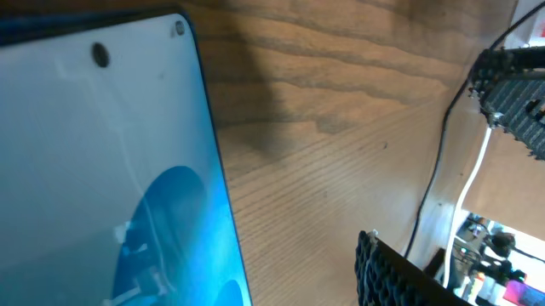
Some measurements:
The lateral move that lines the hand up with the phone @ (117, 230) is 40 millimetres to the left.
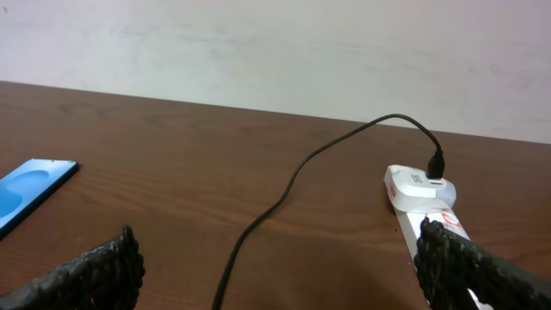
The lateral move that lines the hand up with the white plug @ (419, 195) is 163 millimetres to the right.
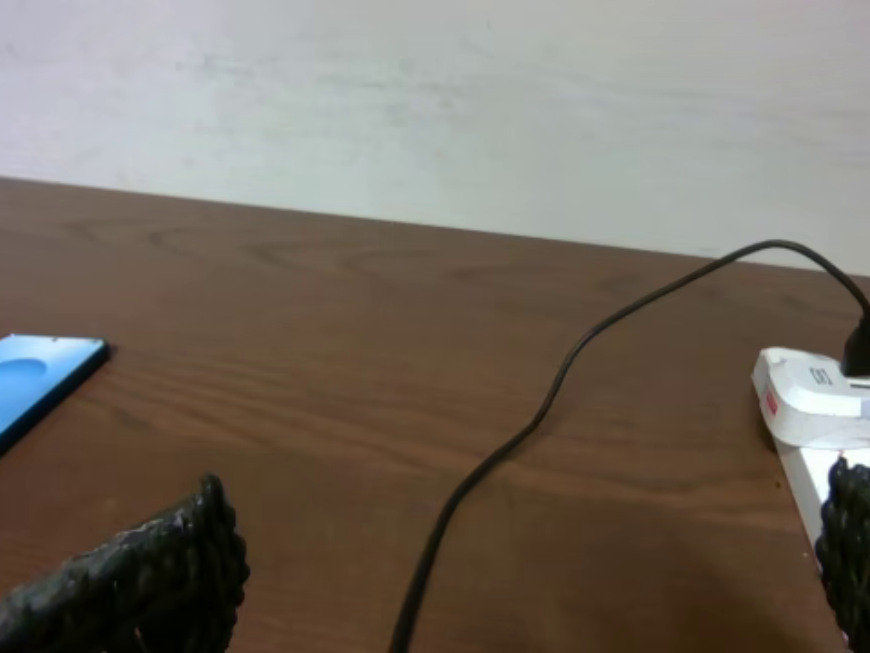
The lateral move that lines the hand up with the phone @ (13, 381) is 313 millimetres to the left.
